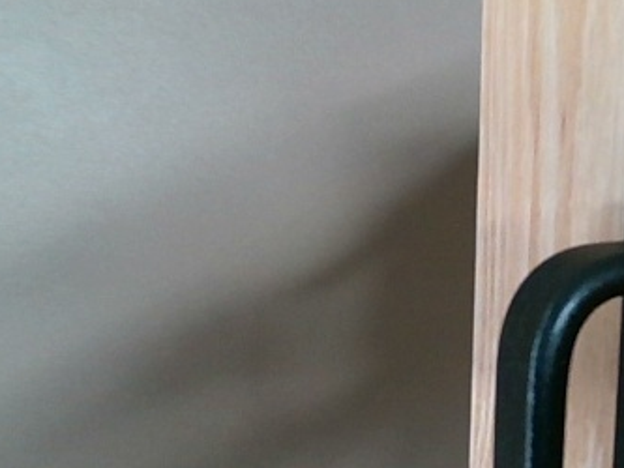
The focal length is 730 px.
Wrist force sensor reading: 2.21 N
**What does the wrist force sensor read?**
The wrist force sensor reads 2.21 N.

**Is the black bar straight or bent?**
The black bar is bent in a smooth curve.

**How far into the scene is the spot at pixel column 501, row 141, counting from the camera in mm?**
190 mm

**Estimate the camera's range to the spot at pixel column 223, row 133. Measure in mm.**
334 mm

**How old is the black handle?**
Can't tell from the photo.

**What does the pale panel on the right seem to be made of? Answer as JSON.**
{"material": "wood"}

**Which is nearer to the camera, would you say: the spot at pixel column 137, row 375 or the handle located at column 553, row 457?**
the handle located at column 553, row 457

